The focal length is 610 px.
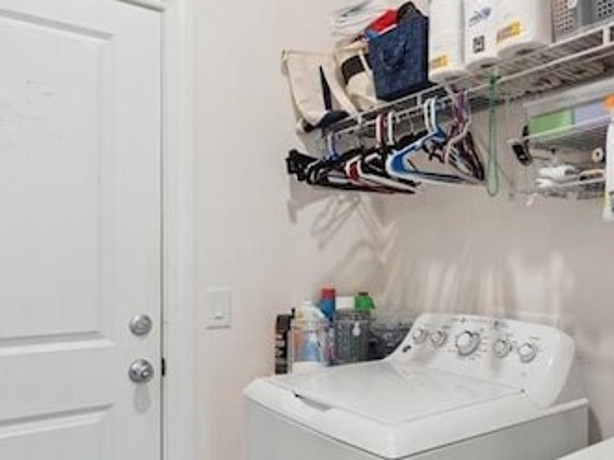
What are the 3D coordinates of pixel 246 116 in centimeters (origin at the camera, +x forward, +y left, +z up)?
(216, 19, 39)

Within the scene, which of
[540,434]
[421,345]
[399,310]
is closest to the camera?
[540,434]

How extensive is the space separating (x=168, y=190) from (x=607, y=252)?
1.34m

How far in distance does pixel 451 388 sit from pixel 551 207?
0.64 metres

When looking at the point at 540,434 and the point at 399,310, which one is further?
the point at 399,310

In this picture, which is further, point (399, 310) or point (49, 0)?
point (399, 310)

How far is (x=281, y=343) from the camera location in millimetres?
2092

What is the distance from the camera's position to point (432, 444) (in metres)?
1.17

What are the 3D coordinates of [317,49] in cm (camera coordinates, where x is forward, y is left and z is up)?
(234, -5, 68)

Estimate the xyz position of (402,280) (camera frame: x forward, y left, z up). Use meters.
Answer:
(2.29, -0.37, -0.19)

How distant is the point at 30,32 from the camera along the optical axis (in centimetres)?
186

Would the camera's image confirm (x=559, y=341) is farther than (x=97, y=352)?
No

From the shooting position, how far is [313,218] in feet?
7.45

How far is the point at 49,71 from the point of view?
1875 millimetres

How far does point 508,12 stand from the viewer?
54.8 inches

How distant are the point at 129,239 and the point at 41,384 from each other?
18.6 inches

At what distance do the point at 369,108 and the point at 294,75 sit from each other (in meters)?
0.34

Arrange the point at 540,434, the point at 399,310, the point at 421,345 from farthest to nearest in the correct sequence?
the point at 399,310, the point at 421,345, the point at 540,434

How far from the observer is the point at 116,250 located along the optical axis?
1935 mm

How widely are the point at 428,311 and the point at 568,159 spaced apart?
2.61 feet

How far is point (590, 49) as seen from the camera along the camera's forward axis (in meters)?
1.35

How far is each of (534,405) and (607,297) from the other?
41 centimetres

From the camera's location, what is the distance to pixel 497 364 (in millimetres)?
1552
